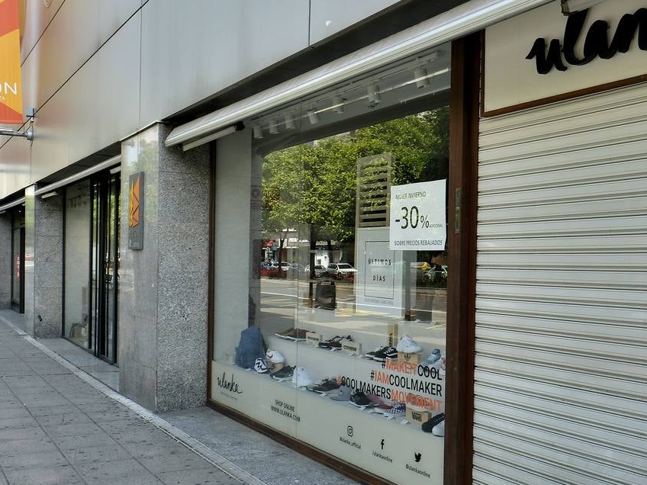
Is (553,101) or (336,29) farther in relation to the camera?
(336,29)

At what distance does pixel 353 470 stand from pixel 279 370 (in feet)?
5.49

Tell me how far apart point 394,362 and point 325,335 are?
3.45ft

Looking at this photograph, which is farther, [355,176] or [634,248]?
[355,176]

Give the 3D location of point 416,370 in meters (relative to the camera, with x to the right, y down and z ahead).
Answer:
(0.68, 0.94, 5.17)

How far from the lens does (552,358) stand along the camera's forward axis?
3.88 metres

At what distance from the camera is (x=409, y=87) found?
5239mm

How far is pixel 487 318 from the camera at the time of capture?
428 cm

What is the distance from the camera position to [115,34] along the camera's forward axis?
9.68 meters

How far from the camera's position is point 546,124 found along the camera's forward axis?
401cm

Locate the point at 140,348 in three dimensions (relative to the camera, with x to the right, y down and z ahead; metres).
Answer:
(-2.17, 1.26, 8.22)

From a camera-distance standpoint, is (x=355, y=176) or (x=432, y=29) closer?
(x=432, y=29)

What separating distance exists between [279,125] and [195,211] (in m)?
1.69

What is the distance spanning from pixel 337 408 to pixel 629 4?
361 centimetres

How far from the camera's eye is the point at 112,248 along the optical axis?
11.7 metres

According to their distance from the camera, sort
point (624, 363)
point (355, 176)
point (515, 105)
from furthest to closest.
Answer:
point (355, 176)
point (515, 105)
point (624, 363)

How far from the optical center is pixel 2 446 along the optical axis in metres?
6.14

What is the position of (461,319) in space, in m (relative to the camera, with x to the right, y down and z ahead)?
(0.85, 0.47, 4.37)

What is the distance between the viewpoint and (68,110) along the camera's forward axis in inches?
477

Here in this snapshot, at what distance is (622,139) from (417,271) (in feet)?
6.02

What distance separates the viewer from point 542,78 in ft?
13.2

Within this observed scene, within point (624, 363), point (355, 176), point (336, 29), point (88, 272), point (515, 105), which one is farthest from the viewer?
point (88, 272)

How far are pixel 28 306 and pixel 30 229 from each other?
5.50ft
